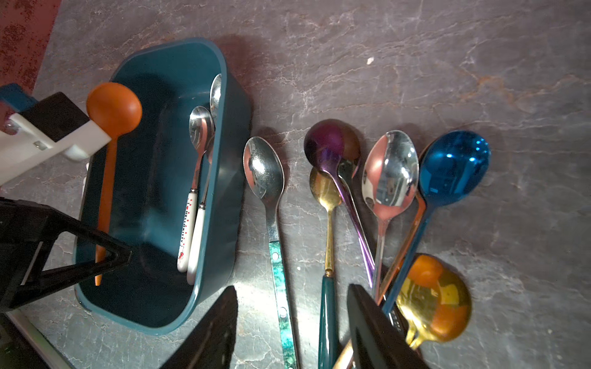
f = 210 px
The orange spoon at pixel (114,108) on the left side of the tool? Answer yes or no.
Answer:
yes
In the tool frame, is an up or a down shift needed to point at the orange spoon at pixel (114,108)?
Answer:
up
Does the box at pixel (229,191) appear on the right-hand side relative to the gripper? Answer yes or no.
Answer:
no
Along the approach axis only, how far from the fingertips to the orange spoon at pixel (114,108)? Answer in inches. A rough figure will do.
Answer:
approx. 6 in
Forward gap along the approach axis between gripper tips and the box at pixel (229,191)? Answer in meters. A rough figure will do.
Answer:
approx. 0.11 m
